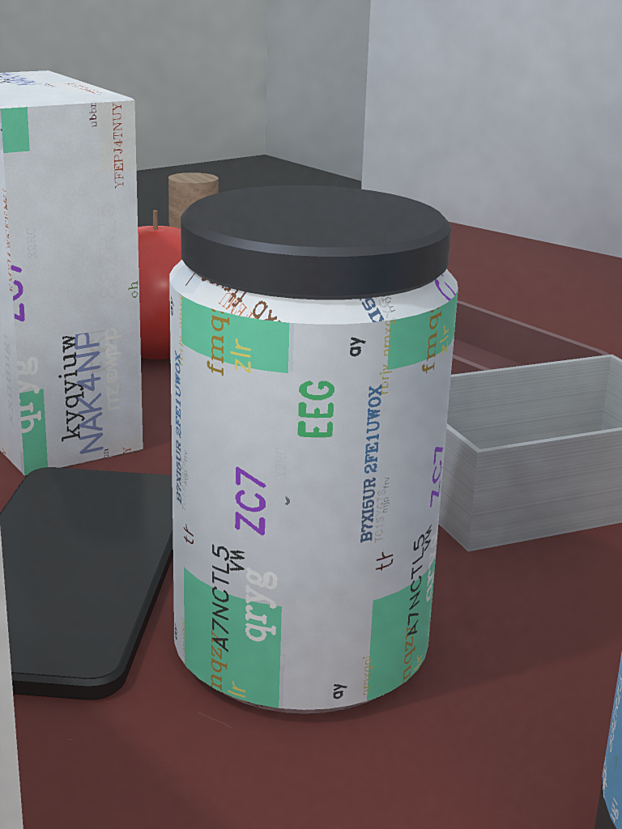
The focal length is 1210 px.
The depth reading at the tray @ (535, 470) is 0.486 metres.
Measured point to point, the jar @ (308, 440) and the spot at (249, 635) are 0.070 metres apart.
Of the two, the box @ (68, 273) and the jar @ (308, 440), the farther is the box.
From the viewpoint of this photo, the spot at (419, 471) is 0.365 metres away.
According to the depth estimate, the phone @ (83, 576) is 0.445 metres from the camera.
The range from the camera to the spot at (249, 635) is 0.373 metres.
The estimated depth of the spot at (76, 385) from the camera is 0.535 metres.
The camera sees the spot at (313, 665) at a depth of 0.373 metres.
